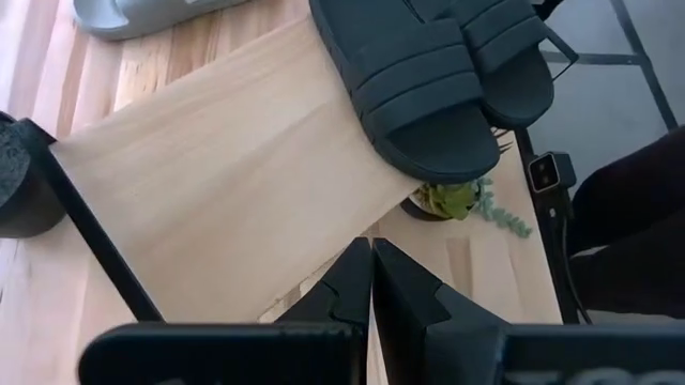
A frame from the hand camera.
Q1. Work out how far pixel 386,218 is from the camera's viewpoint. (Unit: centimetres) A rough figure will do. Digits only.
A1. 43

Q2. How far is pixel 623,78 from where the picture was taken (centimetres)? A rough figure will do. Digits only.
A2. 178

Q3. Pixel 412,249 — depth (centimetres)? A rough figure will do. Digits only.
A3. 43

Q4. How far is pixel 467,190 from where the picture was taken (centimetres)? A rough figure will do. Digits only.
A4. 38

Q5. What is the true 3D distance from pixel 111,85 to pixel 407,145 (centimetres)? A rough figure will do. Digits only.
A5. 41

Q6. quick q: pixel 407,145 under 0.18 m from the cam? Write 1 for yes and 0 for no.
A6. 0

